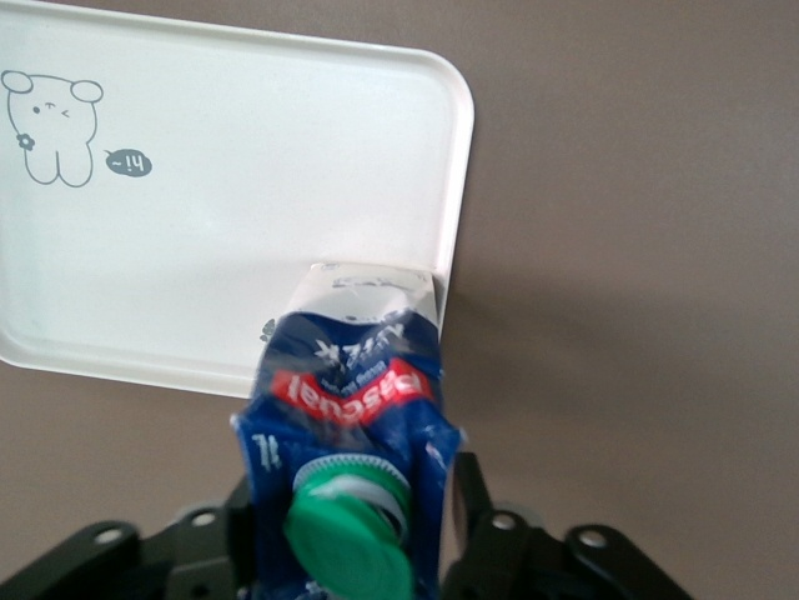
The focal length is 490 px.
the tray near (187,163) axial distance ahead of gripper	0.14 m
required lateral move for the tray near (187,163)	left
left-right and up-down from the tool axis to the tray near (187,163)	left by 0.12 m, then up by 0.13 m
